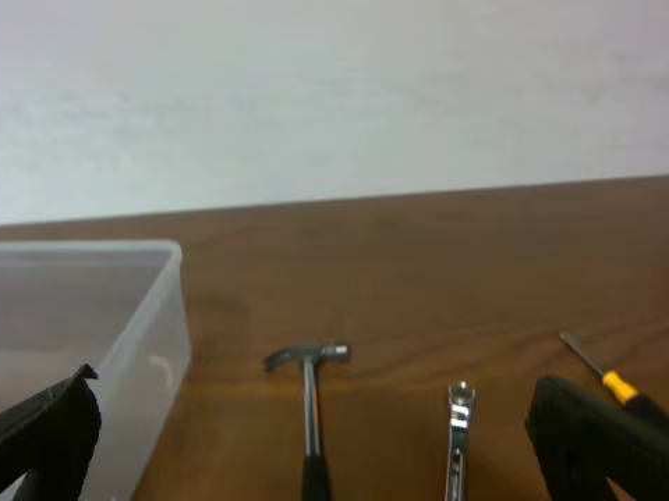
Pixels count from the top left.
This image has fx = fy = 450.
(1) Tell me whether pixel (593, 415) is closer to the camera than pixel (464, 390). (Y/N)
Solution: Y.
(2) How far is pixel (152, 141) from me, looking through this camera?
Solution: ~0.556 m.
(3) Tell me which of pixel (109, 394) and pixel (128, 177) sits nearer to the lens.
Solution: Pixel (109, 394).
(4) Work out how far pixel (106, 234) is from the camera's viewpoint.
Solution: ~0.572 m.
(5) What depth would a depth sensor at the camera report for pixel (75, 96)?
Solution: ~0.522 m.
